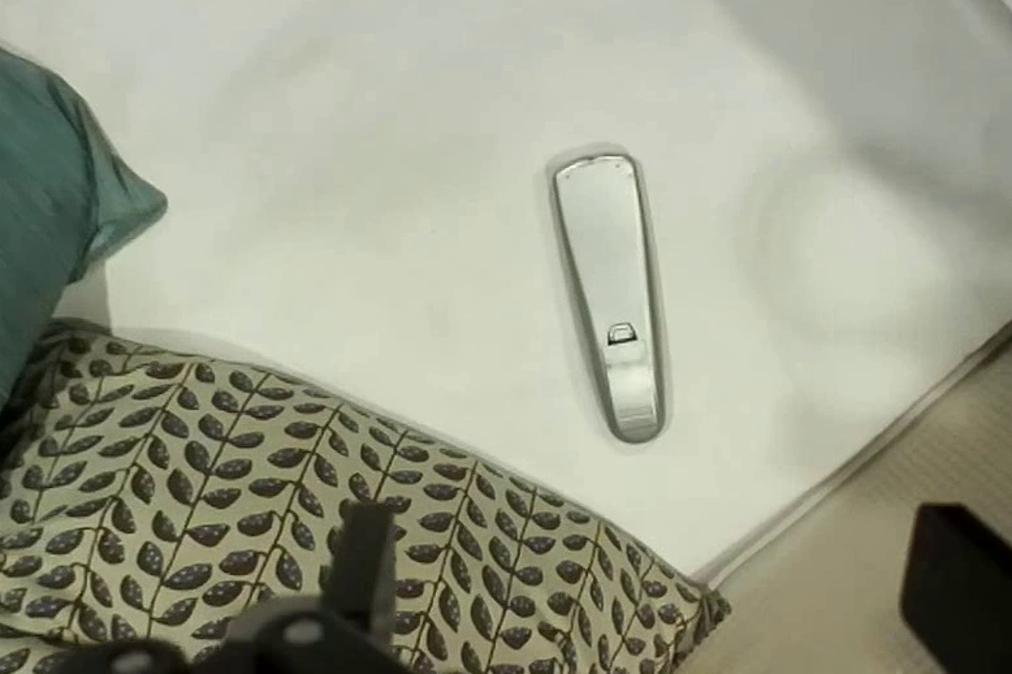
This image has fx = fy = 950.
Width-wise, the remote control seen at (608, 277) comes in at 4.5 centimetres.
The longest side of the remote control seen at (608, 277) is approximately 16.7 centimetres.
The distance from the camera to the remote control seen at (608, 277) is 54.1 centimetres.
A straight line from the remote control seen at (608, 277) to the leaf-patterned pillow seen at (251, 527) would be 24.0 centimetres long.
